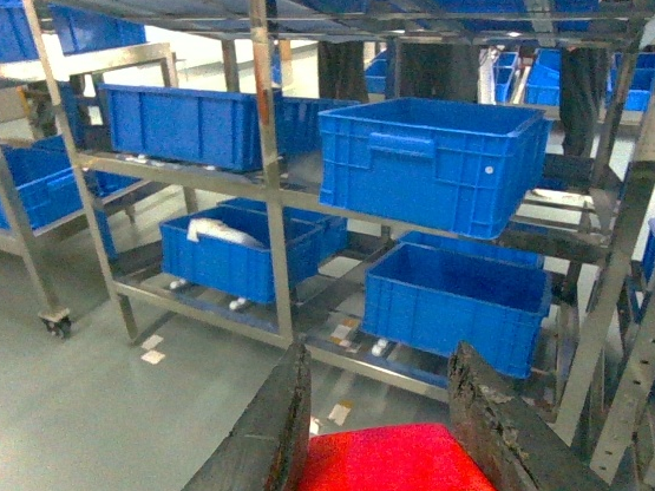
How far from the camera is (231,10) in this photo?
3.618ft

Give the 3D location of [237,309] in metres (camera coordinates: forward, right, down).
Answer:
(1.374, -0.260, 0.188)

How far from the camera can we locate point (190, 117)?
114.4 centimetres

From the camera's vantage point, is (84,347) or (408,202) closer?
(408,202)

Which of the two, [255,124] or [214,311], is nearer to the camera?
[255,124]

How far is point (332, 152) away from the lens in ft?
2.686

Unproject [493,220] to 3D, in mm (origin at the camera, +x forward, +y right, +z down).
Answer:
(730, 258, -39)

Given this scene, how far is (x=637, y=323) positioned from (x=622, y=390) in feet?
0.467

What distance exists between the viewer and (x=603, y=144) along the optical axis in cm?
128.9

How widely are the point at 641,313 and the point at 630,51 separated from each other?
0.743m

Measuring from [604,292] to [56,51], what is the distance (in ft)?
4.433

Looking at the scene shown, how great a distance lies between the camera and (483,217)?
2.393ft

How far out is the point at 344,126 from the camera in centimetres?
78.7

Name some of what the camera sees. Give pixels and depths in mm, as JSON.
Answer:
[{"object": "red block", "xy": [395, 489], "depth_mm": 77}]

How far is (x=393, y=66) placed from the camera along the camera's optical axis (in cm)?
151.4

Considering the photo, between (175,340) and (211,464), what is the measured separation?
1.690m

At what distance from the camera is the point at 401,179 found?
0.769m

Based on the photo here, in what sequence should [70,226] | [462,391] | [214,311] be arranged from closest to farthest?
1. [462,391]
2. [214,311]
3. [70,226]
